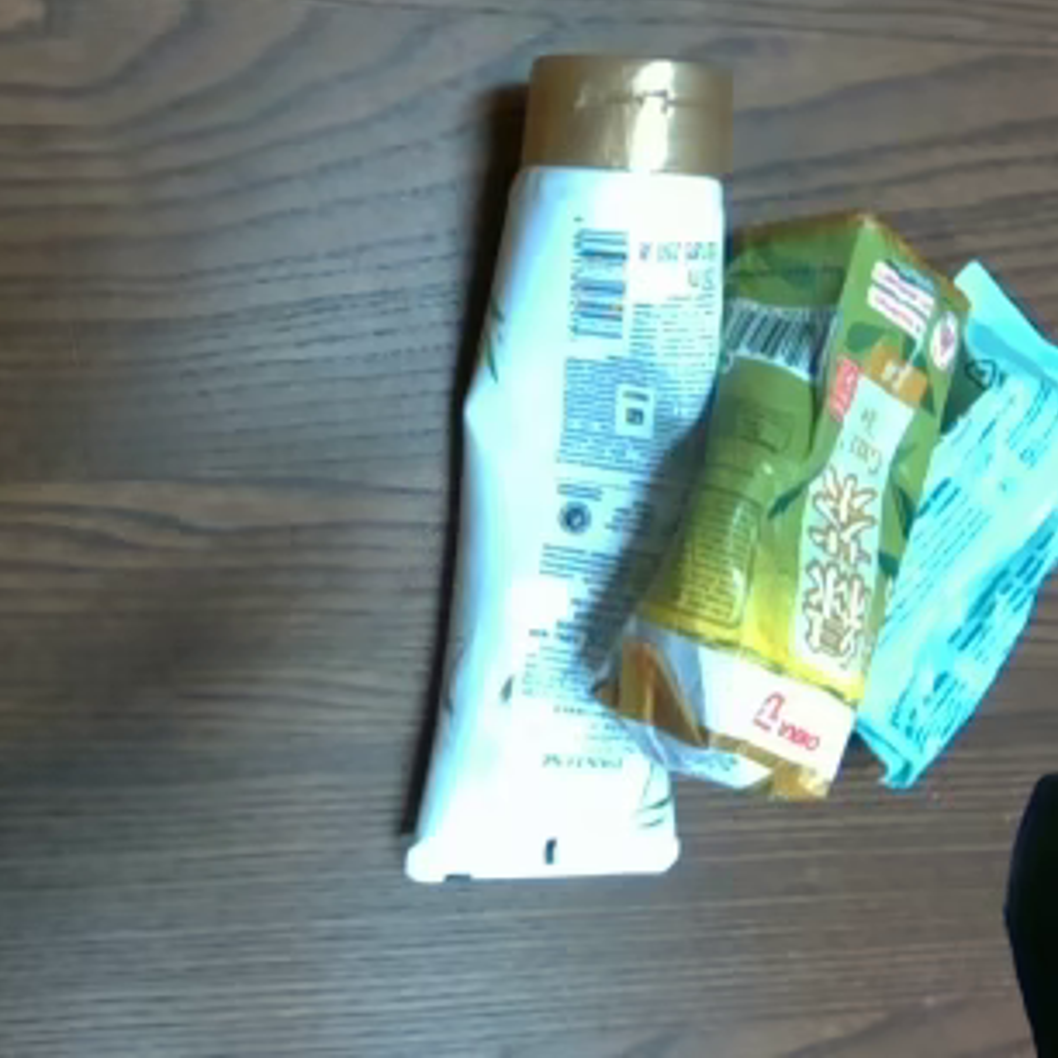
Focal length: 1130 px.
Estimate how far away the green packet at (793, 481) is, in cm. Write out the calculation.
True span ≈ 13.2 cm
Opposite edges: (705, 775), (873, 219)
Apparent span = √((873 − 705)² + (775 − 219)²) = 581 px
Distance from the camera = focal length × true span ÷ apparent span = 1130 × 13.2 ÷ 581 = 25.7 cm
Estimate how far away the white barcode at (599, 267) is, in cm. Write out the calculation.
True span ≈ 2.5 cm
Opposite edges: (599, 229), (599, 337)
Apparent span = 337 − 229 = 108 px
Distance from the camera = focal length × true span ÷ apparent span = 1130 × 2.5 ÷ 108 = 26.2 cm
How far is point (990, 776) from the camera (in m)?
0.34
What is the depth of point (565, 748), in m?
0.28
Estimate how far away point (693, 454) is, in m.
0.26
